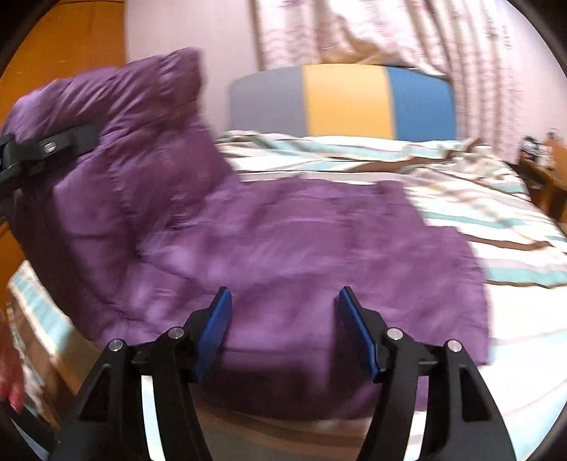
Estimate the true distance between the spot at pixel 354,278 and the spot at pixel 288,238. Report lengths in centimeters. A rough figure will do. Just the number.
6
what is distance between the spot at pixel 396,80 and the spot at pixel 439,209
Report lengths in centimeters. A rough figure will do. Just the number.
81
What is the depth value of the spot at pixel 354,278 (centimeters)? A rough figure will do. Just the number.
14
Please determine how far apart the spot at pixel 332,140 and the spot at pixel 208,66 are. Report lengths in centimeters. A rough figure will do. Just the number.
94
What is the depth value of the spot at pixel 439,209 (centimeters)? A rough figure will do. Just the number.
28
Next: the spot at pixel 289,309 or the spot at pixel 396,80, which is closer to the camera?
spot at pixel 289,309
Would the spot at pixel 208,66 be farther from the viewpoint than the spot at pixel 332,140? (yes/no)
yes
what is distance of the spot at pixel 288,238 to the camera
Report lengths in centimeters. A rough figure will do. Just the number.
17
